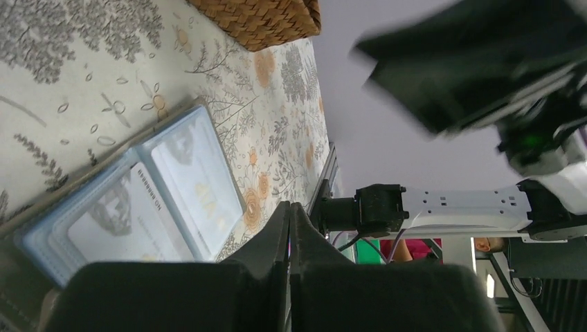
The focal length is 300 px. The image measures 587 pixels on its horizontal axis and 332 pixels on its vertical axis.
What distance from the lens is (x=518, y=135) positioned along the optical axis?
0.282 m

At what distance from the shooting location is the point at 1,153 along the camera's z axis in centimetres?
10.5

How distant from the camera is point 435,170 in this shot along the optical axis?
79.2 centimetres

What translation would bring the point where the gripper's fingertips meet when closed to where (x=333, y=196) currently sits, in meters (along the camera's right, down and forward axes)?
(0.096, 0.048, 0.570)

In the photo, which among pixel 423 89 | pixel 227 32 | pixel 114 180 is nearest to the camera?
pixel 114 180

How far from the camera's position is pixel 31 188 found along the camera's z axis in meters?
0.112

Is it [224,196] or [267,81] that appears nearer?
[224,196]

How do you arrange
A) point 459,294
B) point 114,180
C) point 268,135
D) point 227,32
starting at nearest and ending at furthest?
1. point 459,294
2. point 114,180
3. point 227,32
4. point 268,135

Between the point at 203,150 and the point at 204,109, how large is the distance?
2.8 cm

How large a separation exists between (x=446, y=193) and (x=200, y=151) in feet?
1.452

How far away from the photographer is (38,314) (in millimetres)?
110

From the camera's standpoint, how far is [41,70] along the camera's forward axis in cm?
12.0

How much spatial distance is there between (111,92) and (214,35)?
132mm

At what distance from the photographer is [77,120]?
0.433 ft

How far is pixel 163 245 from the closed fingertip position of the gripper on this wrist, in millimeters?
73

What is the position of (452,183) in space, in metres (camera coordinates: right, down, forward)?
(0.422, 0.039, 0.793)

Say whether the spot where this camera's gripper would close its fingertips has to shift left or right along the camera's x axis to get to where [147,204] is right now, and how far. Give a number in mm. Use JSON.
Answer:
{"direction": "left", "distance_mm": 74}

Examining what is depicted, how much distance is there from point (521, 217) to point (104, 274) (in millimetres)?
570

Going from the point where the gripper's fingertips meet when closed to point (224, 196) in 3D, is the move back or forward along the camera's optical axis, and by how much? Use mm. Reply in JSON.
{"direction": "forward", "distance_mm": 71}

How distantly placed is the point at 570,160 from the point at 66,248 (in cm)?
40.5

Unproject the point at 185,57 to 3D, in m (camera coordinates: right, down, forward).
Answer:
(-0.079, -0.081, 0.214)

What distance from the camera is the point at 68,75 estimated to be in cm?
13.0

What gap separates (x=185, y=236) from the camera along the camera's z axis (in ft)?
0.584

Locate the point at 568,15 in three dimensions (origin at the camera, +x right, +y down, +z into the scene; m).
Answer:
(0.153, -0.086, 0.165)

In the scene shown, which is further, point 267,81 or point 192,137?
point 267,81

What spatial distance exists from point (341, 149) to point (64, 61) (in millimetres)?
743

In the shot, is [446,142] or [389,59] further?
[446,142]
